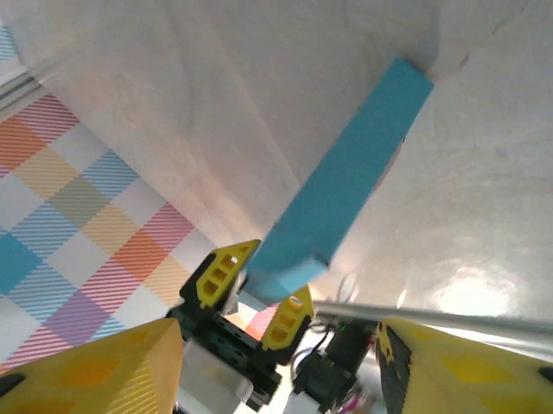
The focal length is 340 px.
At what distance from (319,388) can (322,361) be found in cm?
4.0

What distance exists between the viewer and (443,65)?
18.8 cm

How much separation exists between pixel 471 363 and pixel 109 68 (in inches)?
19.77

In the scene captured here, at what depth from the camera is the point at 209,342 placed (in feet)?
0.76

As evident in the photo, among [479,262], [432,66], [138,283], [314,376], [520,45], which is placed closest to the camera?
[520,45]

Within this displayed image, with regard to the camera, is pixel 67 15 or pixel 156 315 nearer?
pixel 67 15

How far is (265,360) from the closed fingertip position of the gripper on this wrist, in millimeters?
154

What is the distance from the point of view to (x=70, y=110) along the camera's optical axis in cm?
69.7

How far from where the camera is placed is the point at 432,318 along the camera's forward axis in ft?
1.35

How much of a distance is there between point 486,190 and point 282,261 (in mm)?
169

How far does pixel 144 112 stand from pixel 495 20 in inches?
16.89

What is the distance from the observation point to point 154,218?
78.8 cm

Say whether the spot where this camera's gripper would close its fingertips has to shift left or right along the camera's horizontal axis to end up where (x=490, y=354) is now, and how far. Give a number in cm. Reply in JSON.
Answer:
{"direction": "right", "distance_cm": 4.3}

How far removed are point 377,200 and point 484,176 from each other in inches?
3.87

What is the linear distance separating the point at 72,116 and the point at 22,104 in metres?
0.09

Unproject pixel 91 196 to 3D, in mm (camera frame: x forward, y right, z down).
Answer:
(741, -398, -26)

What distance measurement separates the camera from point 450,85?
0.19 metres

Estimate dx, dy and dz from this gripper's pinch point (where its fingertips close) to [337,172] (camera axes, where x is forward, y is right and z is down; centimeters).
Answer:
(6.6, 2.9, -5.2)

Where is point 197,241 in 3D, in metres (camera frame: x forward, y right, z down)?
(0.821, -0.181, 0.080)

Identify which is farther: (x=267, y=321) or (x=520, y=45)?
(x=267, y=321)

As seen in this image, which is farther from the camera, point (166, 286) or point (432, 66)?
point (166, 286)

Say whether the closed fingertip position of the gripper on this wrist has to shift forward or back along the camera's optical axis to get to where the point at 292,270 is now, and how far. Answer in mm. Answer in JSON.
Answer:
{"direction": "forward", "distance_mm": 54}

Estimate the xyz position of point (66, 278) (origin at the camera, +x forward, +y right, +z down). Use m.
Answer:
(0.695, -0.424, 0.145)

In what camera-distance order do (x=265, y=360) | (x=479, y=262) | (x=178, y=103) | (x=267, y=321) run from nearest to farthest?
1. (x=265, y=360)
2. (x=479, y=262)
3. (x=178, y=103)
4. (x=267, y=321)

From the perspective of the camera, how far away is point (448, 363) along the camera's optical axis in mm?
69

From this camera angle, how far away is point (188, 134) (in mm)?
444

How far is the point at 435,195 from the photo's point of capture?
26.1 cm
